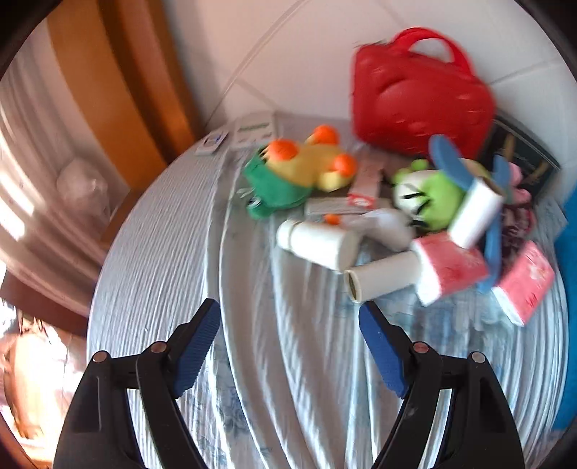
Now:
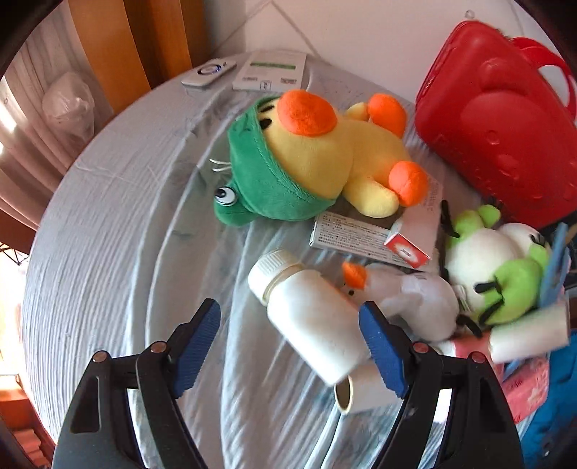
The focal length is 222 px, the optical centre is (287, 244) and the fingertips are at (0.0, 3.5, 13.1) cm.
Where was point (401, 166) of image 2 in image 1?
[338, 158]
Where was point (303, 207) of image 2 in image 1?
[296, 194]
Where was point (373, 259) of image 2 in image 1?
[343, 213]
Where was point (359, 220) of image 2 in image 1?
[329, 197]
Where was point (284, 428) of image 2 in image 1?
[326, 337]
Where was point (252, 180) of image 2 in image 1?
[267, 189]
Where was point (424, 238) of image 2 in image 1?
[370, 191]
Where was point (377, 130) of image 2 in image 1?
[322, 146]
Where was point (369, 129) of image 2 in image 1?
[318, 147]
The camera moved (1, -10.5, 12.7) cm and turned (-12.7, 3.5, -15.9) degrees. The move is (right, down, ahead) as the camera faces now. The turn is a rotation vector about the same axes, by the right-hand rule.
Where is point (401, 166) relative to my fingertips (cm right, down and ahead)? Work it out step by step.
In image 1: (338, 158)
Lens distortion: large, but it mostly cancels out here
Corrected for the turn = (338, 158) rotated by (12.7, -3.5, 15.9) degrees = (360, 116)
Disparity in y = 116 - 166 = -50 px
Pixels from centre = 116 - 244 = -128 px
Depth = (focal length * move down - pixels from centre * move ahead) / disparity = (222 * (-10.5) - (-128) * 12.7) / (-50) = (-2331 - (-1625.6)) / (-50) = -705.4 / (-50) = 14.1 cm
Right of the camera ~ 8.5 cm
Down from the camera ~ -5.7 cm
From the fingertips = (right, down, depth) - fingertips = (8.5, -5.7, 14.1) - (0.0, 3.5, 13.1) = (8.5, -9.2, 1.0) cm
Between the fingers? no
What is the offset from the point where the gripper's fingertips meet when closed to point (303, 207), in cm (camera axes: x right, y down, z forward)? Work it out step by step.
In image 1: (296, 194)
Lens distortion: small
Corrected for the turn = (296, 194) rotated by (12.7, -3.5, 15.9) degrees = (304, 142)
Disparity in y = 142 - 207 = -65 px
Pixels from centre = 142 - 244 = -102 px
Depth = (focal length * move down - pixels from centre * move ahead) / disparity = (222 * (-10.5) - (-102) * 12.7) / (-65) = (-2331 - (-1295.4)) / (-65) = -1035.6 / (-65) = 15.9 cm
Right of the camera = (x - centre x) * depth / focal length = (303 - 287) * 15.9 / 222 = 1.1 cm
Down from the camera = (y - centre y) * depth / focal length = (207 - 244) * 15.9 / 222 = -2.7 cm
From the fingertips = (right, down, depth) - fingertips = (1.1, -2.7, 15.9) - (0.0, 3.5, 13.1) = (1.1, -6.2, 2.8) cm
Between the fingers? no
